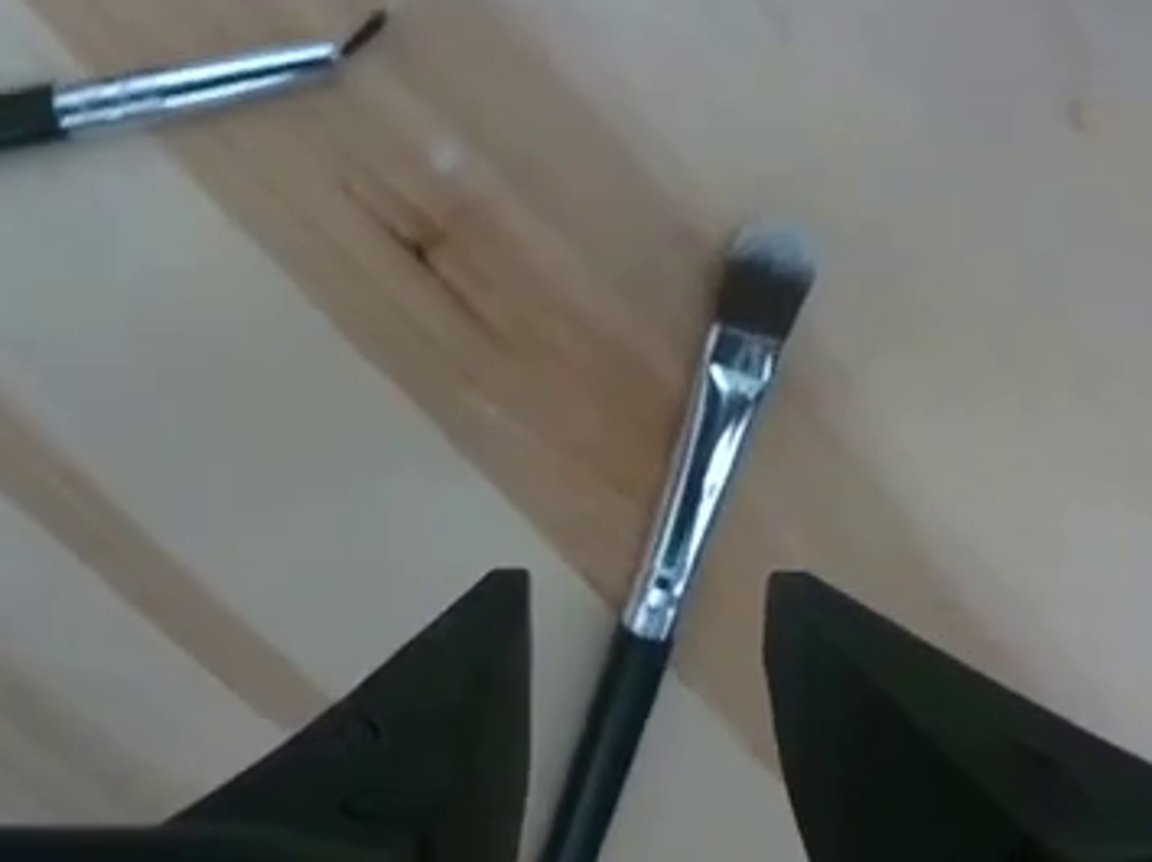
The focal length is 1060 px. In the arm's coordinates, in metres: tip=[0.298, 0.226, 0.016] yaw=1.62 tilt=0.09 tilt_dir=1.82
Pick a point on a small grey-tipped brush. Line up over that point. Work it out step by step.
Small grey-tipped brush: pixel (766, 278)
Going straight down, the gripper lands at: (621, 515)
Gap right in the image: about 0.016 m
Gap up in the image: about 0.029 m
Image right, in the arm's axes = (cos(yaw), sin(yaw)) = (cos(1.62), sin(1.62)) = (-0.049, 0.999)
Image up, in the arm's axes = (-sin(yaw), cos(yaw)) = (-0.999, -0.049)
Move = gap right * image right + gap up * image up = 0.016 * (-0.049, 0.999) + 0.029 * (-0.999, -0.049) = (-0.030, 0.015) m
Target = tip + move = (0.298, 0.226) + (-0.030, 0.015) = (0.268, 0.241) m
Distance to move = sqrt((-0.030)^2 + 0.015^2) = 0.034 m
Lined up to begin with (within 0.02 m)? 0.034 >= 0.02, so no
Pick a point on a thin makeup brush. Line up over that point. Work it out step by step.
Thin makeup brush: pixel (30, 115)
Going straight down, the gripper lands at: (621, 515)
Gap right in the image: about -0.062 m
Gap up in the image: about 0.048 m
Image right, in the arm's axes = (cos(yaw), sin(yaw)) = (cos(1.62), sin(1.62)) = (-0.049, 0.999)
Image up, in the arm's axes = (-sin(yaw), cos(yaw)) = (-0.999, -0.049)
Move = gap right * image right + gap up * image up = -0.062 * (-0.049, 0.999) + 0.048 * (-0.999, -0.049) = (-0.045, -0.064) m
Target = tip + move = (0.298, 0.226) + (-0.045, -0.064) = (0.253, 0.162) m
Distance to move = sqrt((-0.045)^2 + (-0.064)^2) = 0.078 m
Lined up to begin with (within 0.02 m)? 0.078 >= 0.02, so no
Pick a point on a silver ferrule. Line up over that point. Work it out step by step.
Silver ferrule: pixel (737, 369)
Going straight down, the gripper lands at: (621, 515)
Gap right in the image: about 0.014 m
Gap up in the image: about 0.018 m
Image right, in the arm's axes = (cos(yaw), sin(yaw)) = (cos(1.62), sin(1.62)) = (-0.049, 0.999)
Image up, in the arm's axes = (-sin(yaw), cos(yaw)) = (-0.999, -0.049)
Move = gap right * image right + gap up * image up = 0.014 * (-0.049, 0.999) + 0.018 * (-0.999, -0.049) = (-0.019, 0.013) m
Target = tip + move = (0.298, 0.226) + (-0.019, 0.013) = (0.279, 0.239) m
Distance to move = sqrt((-0.019)^2 + 0.013^2) = 0.023 m
Lined up to begin with (within 0.02 m)? 0.023 >= 0.02, so no
